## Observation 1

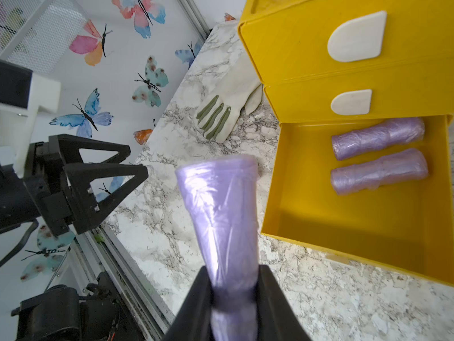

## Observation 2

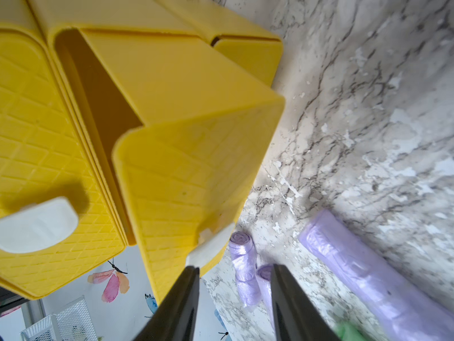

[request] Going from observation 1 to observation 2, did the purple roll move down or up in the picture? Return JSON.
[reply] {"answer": "down"}
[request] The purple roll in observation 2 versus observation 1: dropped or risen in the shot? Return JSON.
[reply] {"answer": "dropped"}
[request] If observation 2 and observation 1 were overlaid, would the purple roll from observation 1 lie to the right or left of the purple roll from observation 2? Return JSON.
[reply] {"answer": "right"}
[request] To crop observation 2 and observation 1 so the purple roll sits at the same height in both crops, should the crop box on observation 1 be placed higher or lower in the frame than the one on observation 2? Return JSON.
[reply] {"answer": "higher"}
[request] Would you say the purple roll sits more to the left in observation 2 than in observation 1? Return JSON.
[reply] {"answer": "yes"}
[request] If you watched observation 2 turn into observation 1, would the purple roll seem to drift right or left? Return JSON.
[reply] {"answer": "right"}
